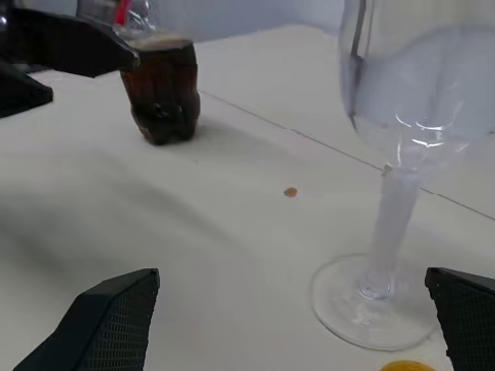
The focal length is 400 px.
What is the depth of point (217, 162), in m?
0.356
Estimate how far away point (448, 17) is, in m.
0.127
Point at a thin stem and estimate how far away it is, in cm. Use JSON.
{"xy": [401, 186], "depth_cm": 17.4}
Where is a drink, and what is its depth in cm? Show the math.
Pixel: (161, 87)
Opposite edges: (152, 34), (172, 137)
Size in pixels = √((172 − 152)² + (137 − 34)²) = 105 px
Actual size ≈ 8.7 cm
Depth = focal length × actual size / size in pixels = 400 × 8.7 / 105 = 33.1 cm
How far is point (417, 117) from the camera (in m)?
0.147
